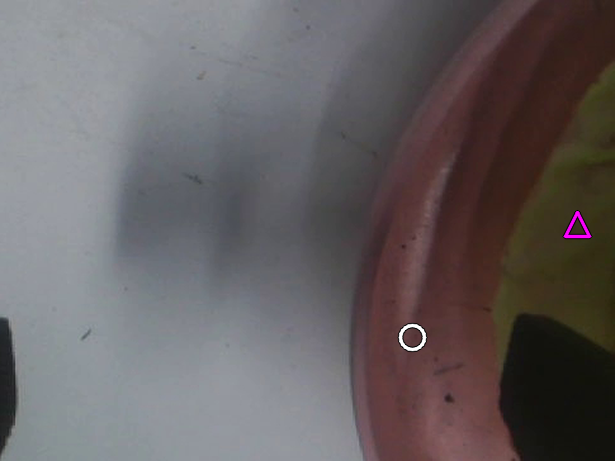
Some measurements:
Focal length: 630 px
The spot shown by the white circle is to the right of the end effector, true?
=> yes
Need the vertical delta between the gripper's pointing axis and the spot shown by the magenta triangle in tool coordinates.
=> up 17 millimeters
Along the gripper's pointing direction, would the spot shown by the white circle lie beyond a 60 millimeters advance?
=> no
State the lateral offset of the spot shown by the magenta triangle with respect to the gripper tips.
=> right 69 millimeters
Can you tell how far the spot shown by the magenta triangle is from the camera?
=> 139 millimeters
